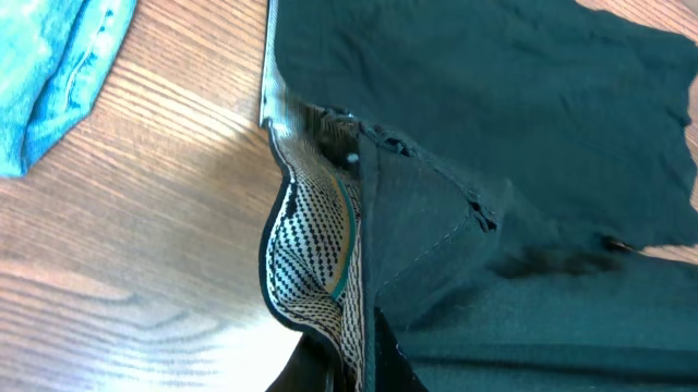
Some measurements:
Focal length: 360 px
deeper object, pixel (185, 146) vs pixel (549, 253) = Pixel (549, 253).
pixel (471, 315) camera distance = 31 centimetres.
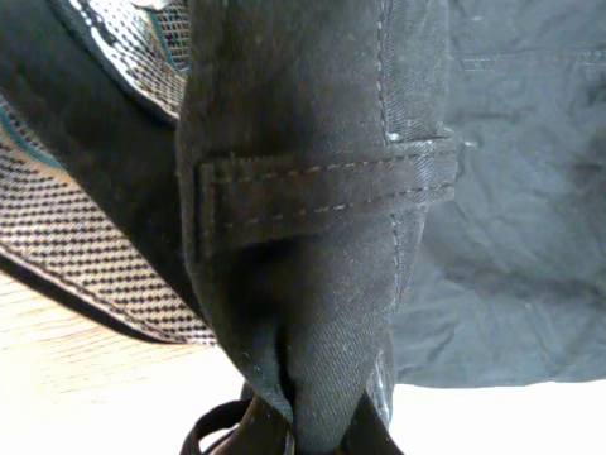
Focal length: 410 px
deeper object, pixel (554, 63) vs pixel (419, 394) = Pixel (419, 394).
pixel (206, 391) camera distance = 29 centimetres.
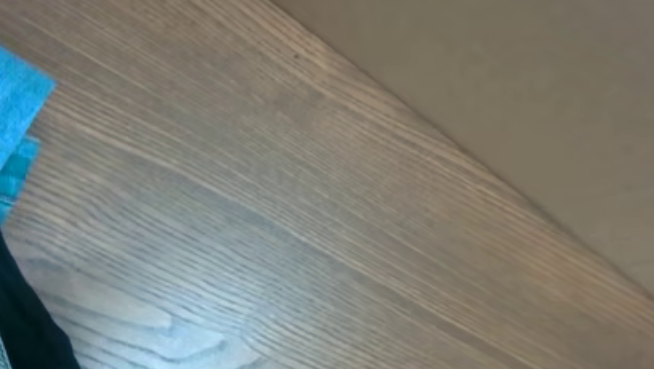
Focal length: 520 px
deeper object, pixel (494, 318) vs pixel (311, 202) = Pixel (494, 318).
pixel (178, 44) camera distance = 38 centimetres.
